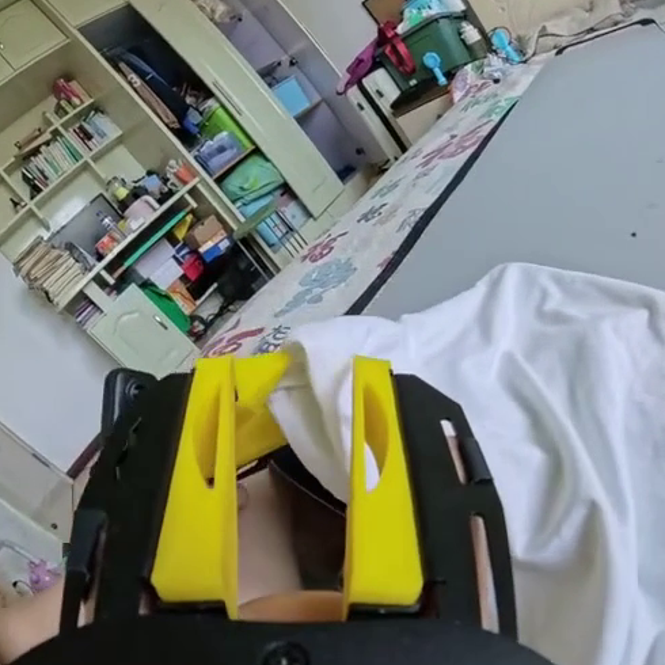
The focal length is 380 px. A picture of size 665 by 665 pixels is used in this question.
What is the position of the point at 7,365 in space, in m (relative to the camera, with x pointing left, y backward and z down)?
(2.777, -2.542, 0.214)

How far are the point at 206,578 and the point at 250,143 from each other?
11.214 ft

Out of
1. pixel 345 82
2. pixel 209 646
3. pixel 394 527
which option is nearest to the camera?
pixel 209 646

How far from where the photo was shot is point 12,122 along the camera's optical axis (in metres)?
2.432

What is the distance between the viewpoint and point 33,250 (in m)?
2.346

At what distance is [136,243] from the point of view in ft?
9.184

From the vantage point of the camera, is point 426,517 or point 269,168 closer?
point 426,517

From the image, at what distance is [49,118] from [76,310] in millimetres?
1803

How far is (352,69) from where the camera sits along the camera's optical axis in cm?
253.2

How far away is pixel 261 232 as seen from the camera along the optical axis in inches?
123.95

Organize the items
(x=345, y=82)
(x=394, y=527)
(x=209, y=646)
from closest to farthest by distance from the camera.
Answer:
1. (x=209, y=646)
2. (x=394, y=527)
3. (x=345, y=82)

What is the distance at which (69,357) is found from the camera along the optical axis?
2856 mm

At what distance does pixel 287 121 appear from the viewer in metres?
3.067

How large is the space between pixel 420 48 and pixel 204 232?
2141mm

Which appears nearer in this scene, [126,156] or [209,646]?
[209,646]

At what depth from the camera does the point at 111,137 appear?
2.824m

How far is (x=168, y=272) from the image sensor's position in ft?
10.055

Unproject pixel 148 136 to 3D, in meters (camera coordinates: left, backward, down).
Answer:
(1.472, -2.757, -1.670)

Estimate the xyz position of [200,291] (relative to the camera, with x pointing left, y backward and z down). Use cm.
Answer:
(116.6, -327.8, -38.5)

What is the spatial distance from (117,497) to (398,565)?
0.058m

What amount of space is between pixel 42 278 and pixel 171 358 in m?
1.219

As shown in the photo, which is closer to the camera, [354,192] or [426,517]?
[426,517]

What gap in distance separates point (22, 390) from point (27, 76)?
2689 millimetres
